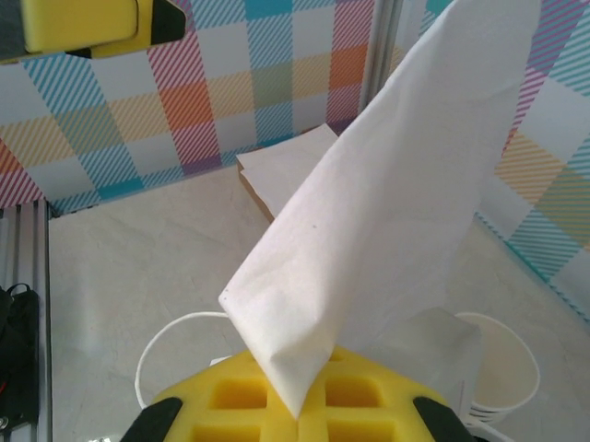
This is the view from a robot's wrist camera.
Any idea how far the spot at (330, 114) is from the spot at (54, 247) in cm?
62

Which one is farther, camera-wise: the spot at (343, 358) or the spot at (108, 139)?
spot at (108, 139)

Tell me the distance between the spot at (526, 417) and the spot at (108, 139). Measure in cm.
77

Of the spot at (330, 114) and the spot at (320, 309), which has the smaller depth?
spot at (320, 309)

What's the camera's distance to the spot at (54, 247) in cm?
62

